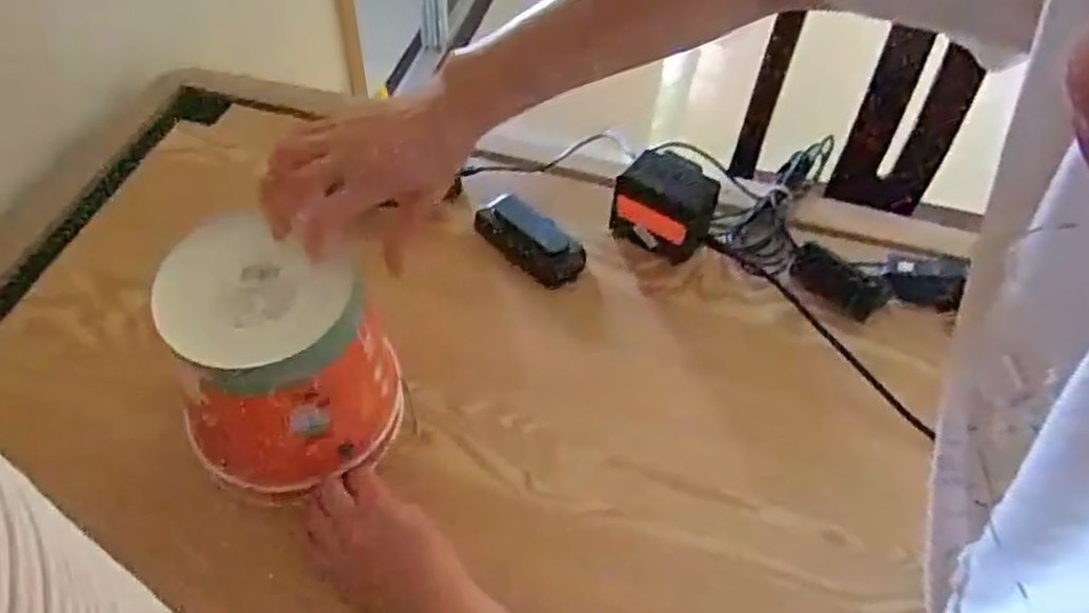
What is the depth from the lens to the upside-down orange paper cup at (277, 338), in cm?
55.1
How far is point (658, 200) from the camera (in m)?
0.665
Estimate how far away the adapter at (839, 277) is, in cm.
66.8
